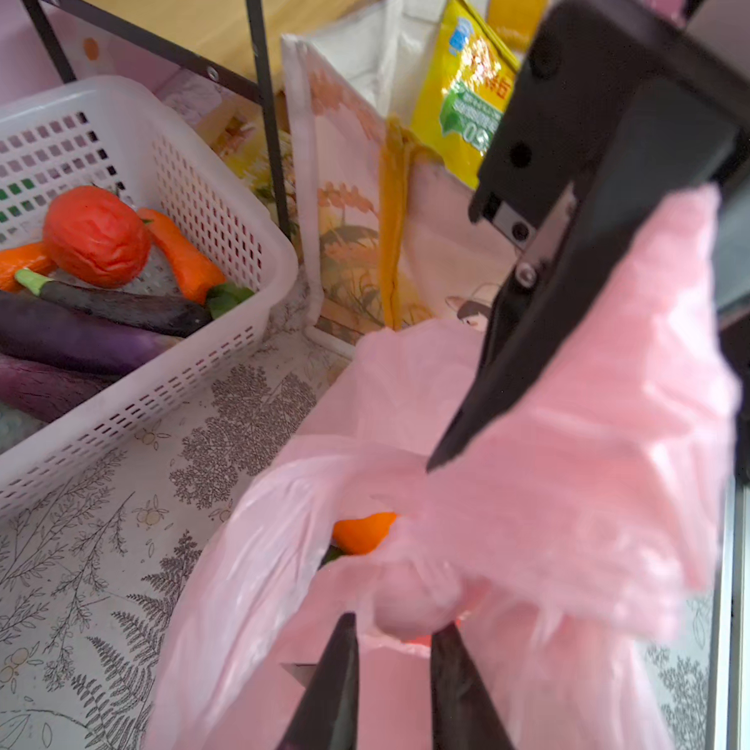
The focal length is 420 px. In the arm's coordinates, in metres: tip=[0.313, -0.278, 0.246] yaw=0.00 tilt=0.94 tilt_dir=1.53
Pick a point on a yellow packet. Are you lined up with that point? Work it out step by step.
Yellow packet: pixel (472, 71)
Where the gripper would land if lowered straight down: (372, 629)
Gap right in the image ≈ 0.057 m
Gap up in the image ≈ 0.313 m
Image right, in the arm's axes = (cos(yaw), sin(yaw)) = (cos(0.00), sin(0.00)) = (1.000, 0.000)
Image up, in the arm's axes = (-sin(yaw), cos(yaw)) = (0.000, 1.000)
Move = gap right · image right + gap up · image up = 0.057 · (1.000, 0.000) + 0.313 · (0.000, 1.000) = (0.057, 0.313) m
Target = tip + move = (0.313, -0.278) + (0.057, 0.313) = (0.370, 0.035) m
Distance to move = √(0.057² + 0.313²) = 0.318 m
Lined up (within 0.02 m)? 0.318 ≥ 0.02, so no
